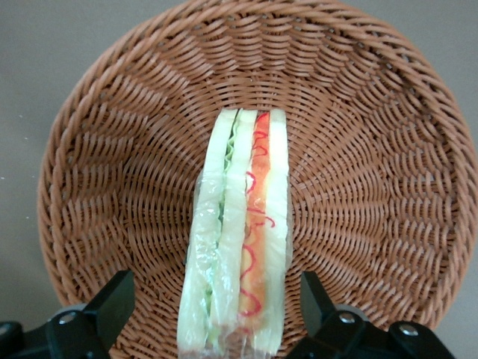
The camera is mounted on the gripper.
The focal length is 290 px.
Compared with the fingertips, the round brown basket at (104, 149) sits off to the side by 84 millimeters to the left.
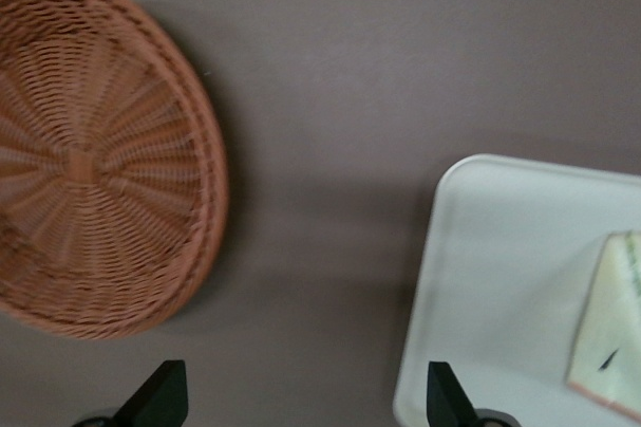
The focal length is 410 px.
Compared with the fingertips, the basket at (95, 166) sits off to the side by 204 millimeters to the left.
